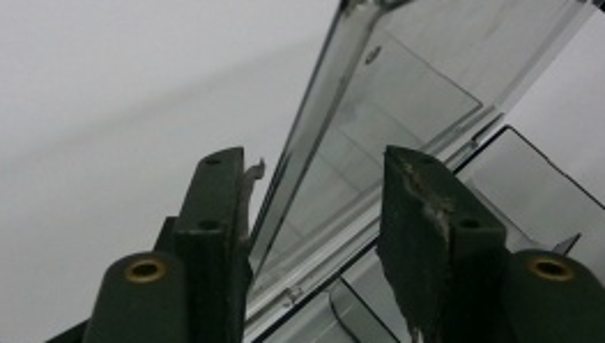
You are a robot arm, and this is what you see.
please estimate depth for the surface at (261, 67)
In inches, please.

11.8 inches.

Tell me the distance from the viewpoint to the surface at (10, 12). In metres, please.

0.267 metres.

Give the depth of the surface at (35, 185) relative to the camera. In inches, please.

8.4 inches.

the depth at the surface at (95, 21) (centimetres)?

28.2 centimetres.

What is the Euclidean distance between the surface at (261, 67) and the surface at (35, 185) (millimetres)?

144 millimetres.

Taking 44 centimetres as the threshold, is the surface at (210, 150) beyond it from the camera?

No.

